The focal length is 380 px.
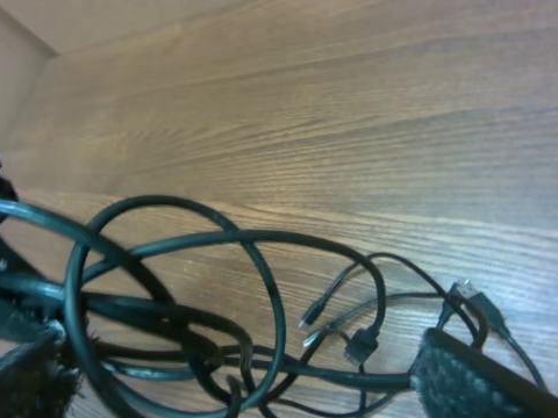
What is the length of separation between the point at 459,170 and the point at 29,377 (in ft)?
1.25

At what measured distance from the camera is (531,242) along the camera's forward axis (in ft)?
1.06

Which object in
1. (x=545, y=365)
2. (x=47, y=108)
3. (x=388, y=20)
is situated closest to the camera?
(x=545, y=365)

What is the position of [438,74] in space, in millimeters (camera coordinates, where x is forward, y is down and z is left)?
(422, -147, -174)

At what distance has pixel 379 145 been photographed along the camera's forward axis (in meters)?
0.42

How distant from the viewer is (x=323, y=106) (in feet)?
1.56

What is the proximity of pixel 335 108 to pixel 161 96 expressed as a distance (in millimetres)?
337

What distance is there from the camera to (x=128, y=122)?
0.66 metres

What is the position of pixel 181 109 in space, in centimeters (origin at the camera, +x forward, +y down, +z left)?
(60.6, -16.2, 15.9)

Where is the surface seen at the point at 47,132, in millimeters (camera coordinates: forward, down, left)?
(795, -168, 511)

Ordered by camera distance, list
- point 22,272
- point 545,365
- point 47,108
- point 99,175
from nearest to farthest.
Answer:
point 22,272 → point 545,365 → point 99,175 → point 47,108

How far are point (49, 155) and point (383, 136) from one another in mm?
676

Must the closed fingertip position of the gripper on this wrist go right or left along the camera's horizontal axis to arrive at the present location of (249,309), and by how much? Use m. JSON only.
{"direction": "left", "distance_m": 0.027}

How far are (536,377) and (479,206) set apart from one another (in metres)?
0.14

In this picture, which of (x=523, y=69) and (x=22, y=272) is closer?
(x=22, y=272)

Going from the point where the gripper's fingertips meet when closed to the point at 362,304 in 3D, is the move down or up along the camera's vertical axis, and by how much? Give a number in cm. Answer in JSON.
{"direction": "down", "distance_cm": 5.6}

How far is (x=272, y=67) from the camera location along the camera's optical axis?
1.795 feet

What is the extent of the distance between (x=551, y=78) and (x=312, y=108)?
243 mm

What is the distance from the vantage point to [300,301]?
1.283ft

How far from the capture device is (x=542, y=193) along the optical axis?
1.097 feet

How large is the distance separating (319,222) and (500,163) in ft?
0.59

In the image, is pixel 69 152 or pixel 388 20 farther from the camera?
pixel 69 152

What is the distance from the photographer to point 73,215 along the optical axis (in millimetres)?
629

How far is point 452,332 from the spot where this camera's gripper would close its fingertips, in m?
0.28

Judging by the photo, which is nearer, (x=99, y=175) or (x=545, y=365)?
(x=545, y=365)

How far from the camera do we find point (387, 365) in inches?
13.15

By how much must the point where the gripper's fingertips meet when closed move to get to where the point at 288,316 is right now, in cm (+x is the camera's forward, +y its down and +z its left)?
(29.5, 7.6, -1.6)
